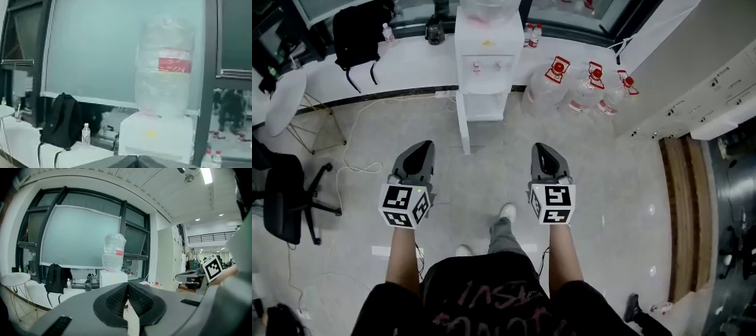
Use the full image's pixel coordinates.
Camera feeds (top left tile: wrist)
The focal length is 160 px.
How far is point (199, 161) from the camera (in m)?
1.044
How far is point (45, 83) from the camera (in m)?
1.645
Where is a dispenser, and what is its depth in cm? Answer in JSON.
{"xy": [156, 131], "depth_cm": 60.7}
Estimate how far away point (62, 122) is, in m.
1.307
